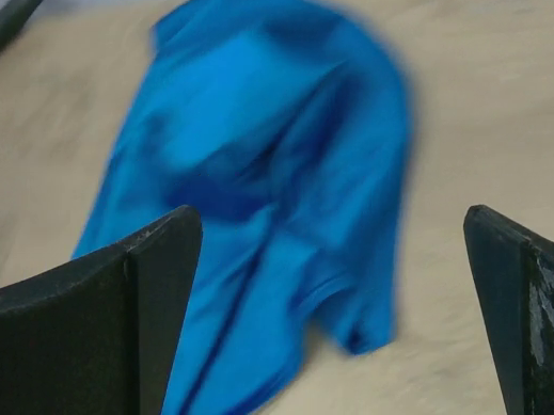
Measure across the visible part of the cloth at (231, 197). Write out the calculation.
Physical span ≈ 23.9 cm
Endpoints: (102, 185), (398, 213)
Apparent span = √((398 - 102)² + (213 - 185)²) = 297 px
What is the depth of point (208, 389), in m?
0.312
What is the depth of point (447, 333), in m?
0.301
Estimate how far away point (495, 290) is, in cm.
12.1
